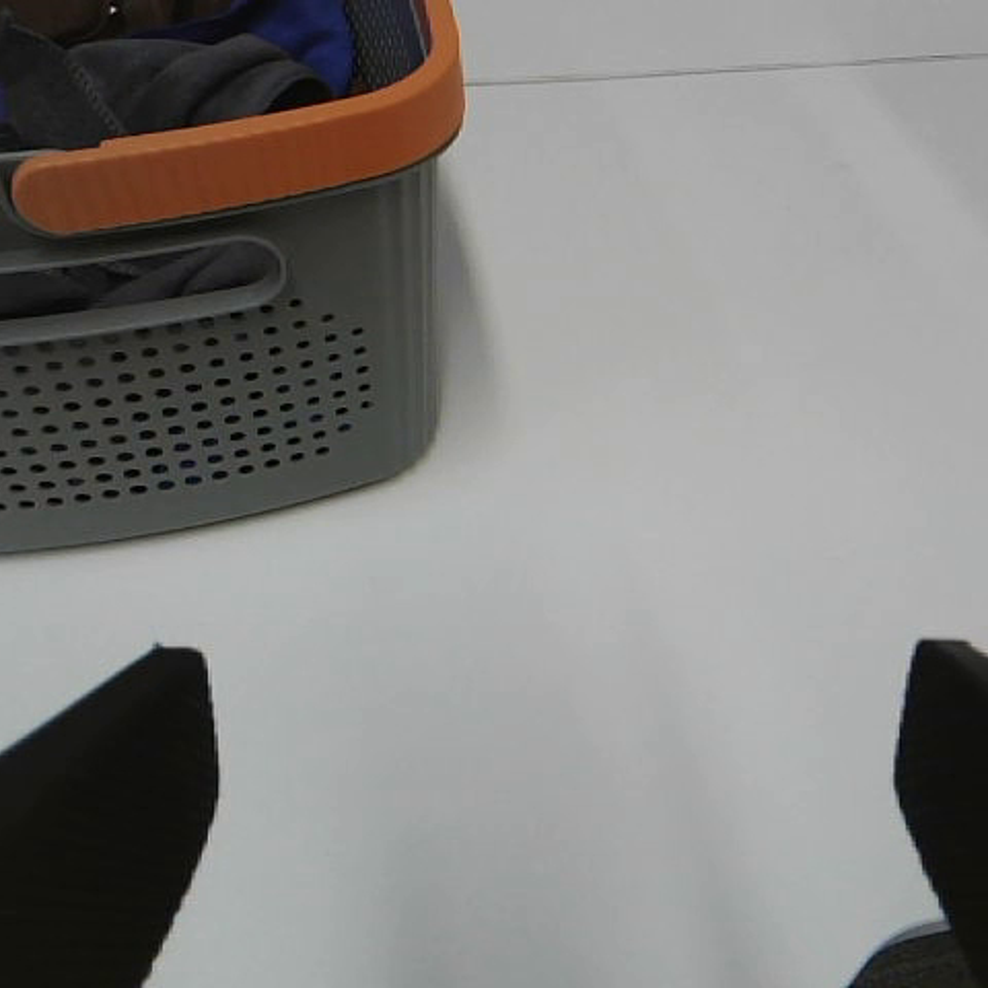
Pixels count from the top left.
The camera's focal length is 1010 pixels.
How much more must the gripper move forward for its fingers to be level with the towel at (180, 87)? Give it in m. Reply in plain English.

0.389 m from the fingertips.

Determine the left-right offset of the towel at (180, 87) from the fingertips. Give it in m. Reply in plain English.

Just about 0.164 m to the left.

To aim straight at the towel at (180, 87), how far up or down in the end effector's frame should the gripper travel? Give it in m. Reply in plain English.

Looks like 0.061 m up.

